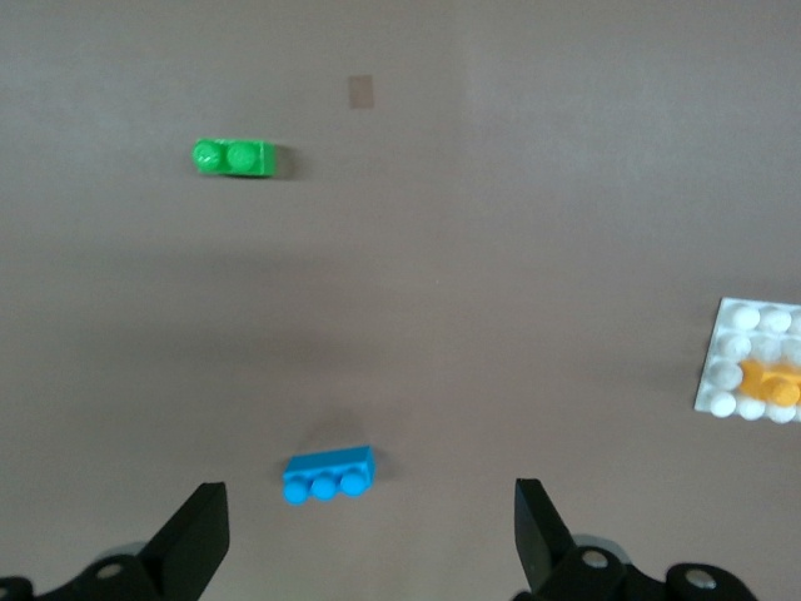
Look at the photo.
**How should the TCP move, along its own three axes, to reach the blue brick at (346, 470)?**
5 cm to the left, 15 cm down, 35 cm forward

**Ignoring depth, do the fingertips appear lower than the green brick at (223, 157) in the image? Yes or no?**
Yes

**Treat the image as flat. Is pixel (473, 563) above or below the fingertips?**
Below

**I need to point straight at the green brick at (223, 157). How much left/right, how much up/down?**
15 cm to the left, 17 cm up

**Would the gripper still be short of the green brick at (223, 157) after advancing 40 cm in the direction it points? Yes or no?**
No

